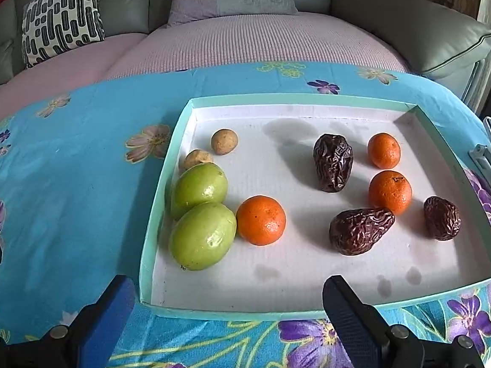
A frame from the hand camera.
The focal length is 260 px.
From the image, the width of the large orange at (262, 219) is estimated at 3.4 centimetres.
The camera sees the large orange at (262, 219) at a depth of 17.3 centimetres.
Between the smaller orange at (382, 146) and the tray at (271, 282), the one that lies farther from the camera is the smaller orange.
